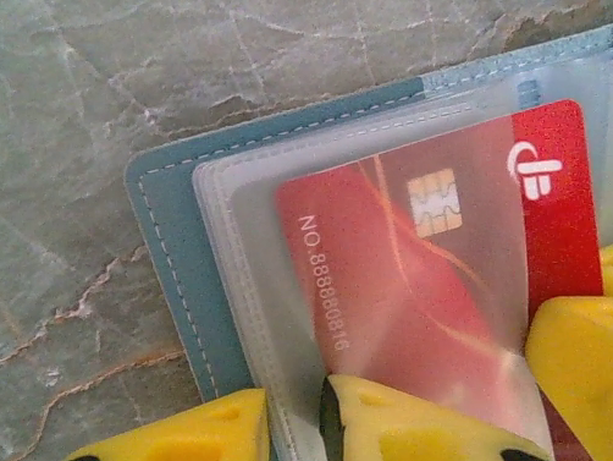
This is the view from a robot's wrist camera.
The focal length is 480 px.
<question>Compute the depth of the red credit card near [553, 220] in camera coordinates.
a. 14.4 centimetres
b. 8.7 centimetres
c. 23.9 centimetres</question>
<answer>b. 8.7 centimetres</answer>
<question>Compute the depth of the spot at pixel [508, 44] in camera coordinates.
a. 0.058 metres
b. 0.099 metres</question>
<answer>b. 0.099 metres</answer>
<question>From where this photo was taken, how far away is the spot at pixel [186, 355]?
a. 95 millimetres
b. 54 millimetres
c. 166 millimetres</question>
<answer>a. 95 millimetres</answer>
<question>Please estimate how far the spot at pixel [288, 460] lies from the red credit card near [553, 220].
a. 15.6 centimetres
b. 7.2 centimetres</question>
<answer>b. 7.2 centimetres</answer>
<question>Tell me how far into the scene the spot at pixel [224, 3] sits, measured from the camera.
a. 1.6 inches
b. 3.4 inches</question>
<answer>b. 3.4 inches</answer>
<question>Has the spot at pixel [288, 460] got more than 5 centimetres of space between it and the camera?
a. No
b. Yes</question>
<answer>b. Yes</answer>
